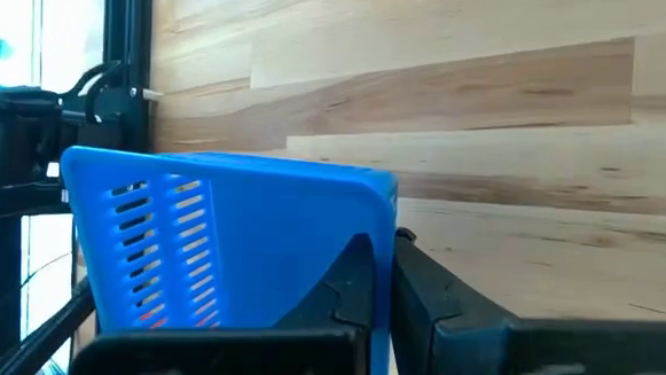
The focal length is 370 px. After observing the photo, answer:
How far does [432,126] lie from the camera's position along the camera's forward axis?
239 mm

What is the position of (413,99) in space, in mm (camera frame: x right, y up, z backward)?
(54, 59, -248)

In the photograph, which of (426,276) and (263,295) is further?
(263,295)

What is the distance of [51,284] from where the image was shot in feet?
2.026

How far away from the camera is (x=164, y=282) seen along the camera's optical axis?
0.158m

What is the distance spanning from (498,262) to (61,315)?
0.423 meters

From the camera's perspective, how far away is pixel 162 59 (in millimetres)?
425

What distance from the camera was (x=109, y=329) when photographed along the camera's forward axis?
143 millimetres

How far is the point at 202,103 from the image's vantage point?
38.1 cm

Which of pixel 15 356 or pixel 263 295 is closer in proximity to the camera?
pixel 263 295

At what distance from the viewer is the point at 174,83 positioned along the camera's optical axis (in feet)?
1.344

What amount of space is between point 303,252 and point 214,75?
0.272 meters

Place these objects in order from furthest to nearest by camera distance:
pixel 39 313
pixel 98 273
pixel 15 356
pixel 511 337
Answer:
pixel 39 313 > pixel 15 356 > pixel 98 273 > pixel 511 337

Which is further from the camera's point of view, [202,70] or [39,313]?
[39,313]

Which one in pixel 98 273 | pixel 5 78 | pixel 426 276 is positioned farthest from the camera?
pixel 5 78

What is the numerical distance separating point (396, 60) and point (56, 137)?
0.348m

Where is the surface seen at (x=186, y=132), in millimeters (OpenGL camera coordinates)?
(-156, 59, -397)

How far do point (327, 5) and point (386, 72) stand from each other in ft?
0.268

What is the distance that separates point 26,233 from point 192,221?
2.253 feet

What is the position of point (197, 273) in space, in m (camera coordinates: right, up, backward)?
(-0.062, -0.039, -0.170)

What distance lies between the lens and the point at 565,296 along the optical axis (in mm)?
196

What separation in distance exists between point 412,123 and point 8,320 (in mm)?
767

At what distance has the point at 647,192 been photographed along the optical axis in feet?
0.579
